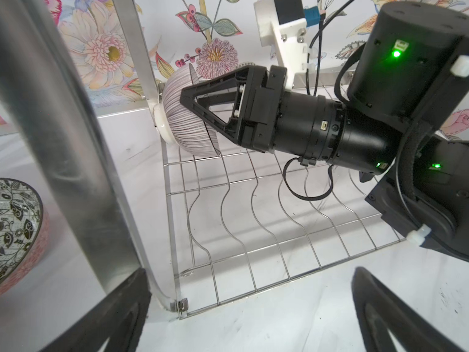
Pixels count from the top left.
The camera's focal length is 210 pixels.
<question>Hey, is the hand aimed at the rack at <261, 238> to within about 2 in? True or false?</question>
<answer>False</answer>
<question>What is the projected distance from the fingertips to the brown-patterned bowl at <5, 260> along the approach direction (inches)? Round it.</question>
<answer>4 in forward.</answer>
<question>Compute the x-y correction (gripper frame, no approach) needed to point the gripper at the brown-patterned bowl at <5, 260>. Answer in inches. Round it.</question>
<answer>The gripper should go 10 in to the left and 4 in down.</answer>
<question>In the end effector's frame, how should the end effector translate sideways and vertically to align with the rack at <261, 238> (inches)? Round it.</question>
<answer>The in-plane displacement from the gripper axis to the rack at <261, 238> amounts to 1 in to the right and 5 in down.</answer>
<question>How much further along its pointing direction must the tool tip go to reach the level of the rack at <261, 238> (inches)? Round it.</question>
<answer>About 6 in along the axis.</answer>
